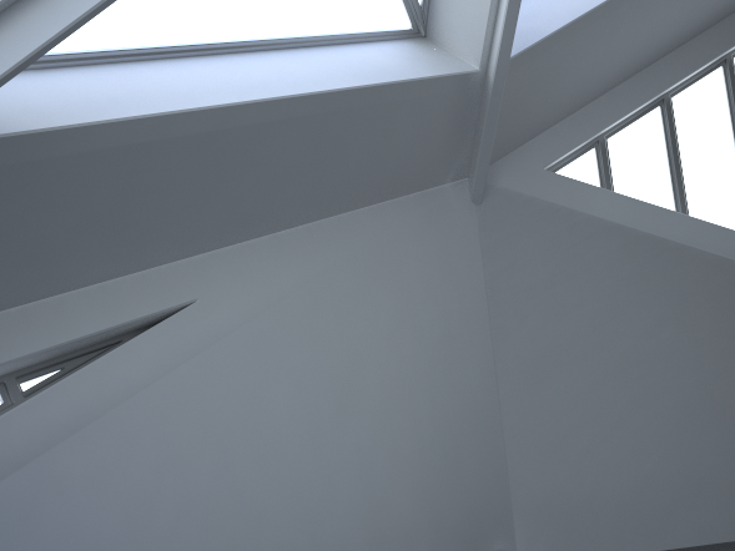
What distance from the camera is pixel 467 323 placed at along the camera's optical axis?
643 inches

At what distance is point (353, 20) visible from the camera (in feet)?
47.1

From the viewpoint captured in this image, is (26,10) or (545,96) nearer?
(26,10)

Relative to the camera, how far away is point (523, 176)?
1740 centimetres

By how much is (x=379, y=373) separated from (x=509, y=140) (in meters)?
4.84

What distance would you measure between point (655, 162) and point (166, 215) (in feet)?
32.2

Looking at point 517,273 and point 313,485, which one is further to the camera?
point 517,273

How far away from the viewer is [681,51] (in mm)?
18319

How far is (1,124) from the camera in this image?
952 cm

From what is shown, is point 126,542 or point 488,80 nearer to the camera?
point 126,542

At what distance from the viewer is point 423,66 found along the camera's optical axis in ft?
48.2

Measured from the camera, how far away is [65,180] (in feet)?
33.6

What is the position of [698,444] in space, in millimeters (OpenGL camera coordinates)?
(5164, -2640, -16975)

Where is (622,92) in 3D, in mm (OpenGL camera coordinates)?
(4168, 2992, -17985)

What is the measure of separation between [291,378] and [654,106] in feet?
29.6

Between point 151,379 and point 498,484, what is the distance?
6.59 m

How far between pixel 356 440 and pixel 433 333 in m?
2.44

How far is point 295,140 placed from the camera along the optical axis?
1280cm

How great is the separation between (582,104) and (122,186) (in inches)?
361

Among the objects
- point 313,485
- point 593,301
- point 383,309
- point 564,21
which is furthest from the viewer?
point 593,301

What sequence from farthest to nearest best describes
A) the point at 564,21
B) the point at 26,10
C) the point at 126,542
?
the point at 564,21 → the point at 126,542 → the point at 26,10

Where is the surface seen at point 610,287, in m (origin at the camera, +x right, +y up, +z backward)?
(3.84, -0.19, -17.27)

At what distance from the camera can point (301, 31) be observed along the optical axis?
13626 mm
